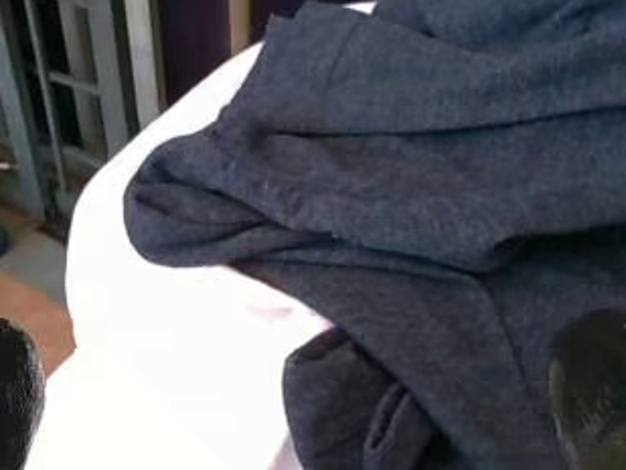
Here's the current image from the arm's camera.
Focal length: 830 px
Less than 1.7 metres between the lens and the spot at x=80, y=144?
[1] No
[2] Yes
[2]
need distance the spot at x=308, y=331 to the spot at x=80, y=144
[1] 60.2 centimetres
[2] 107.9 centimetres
[2]
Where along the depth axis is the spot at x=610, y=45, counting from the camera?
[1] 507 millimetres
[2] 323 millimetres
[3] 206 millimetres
[3]
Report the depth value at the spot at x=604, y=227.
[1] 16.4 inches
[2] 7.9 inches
[2]
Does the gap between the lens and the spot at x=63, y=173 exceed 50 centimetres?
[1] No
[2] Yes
[2]
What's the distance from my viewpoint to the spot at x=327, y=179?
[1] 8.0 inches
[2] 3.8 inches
[1]
